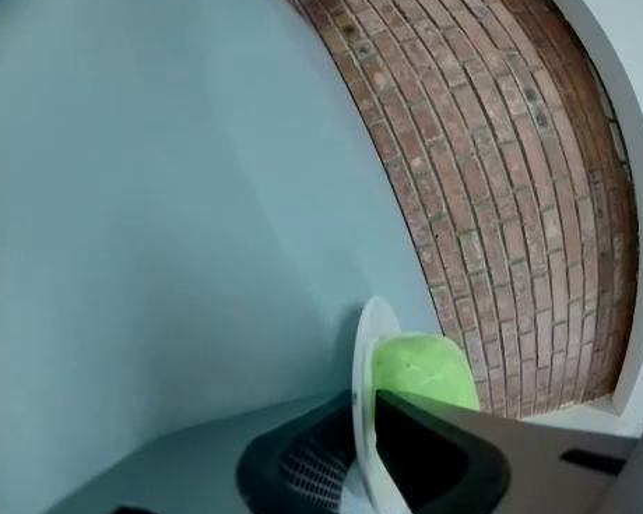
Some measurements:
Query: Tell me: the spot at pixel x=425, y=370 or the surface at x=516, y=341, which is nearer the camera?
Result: The spot at pixel x=425, y=370.
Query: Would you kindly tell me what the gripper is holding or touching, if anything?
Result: A white, plate-like object
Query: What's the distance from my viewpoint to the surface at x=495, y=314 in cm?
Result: About 45.2 centimetres.
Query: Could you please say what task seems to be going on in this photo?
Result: Moving or holding a white plate
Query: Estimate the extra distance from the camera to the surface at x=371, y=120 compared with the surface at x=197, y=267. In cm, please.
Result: About 41.6 centimetres.
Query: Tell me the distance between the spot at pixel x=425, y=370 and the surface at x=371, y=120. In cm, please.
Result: About 58.4 centimetres.
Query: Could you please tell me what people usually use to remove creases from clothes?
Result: An iron
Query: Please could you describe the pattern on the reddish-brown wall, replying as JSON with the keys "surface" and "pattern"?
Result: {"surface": "reddish-brown wall", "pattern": "rows of bricks with mortar lines"}
